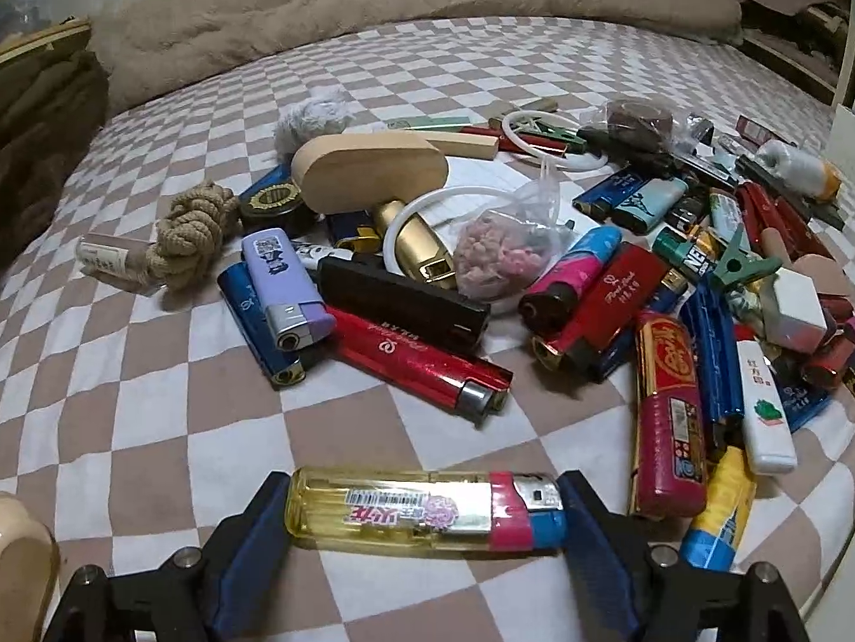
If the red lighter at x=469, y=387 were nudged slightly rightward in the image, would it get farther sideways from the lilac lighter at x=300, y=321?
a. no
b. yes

b

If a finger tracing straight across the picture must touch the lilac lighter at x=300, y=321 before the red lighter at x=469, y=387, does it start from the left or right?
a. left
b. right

a

